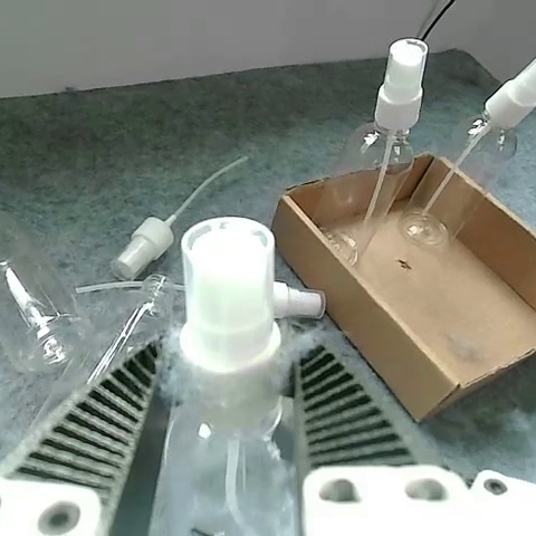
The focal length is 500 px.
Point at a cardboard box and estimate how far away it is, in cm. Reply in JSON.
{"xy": [441, 321], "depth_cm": 33.7}
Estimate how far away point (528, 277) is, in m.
0.359
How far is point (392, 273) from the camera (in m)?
0.361
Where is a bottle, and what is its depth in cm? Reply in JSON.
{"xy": [354, 206], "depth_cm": 32.3}
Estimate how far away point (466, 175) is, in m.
0.343
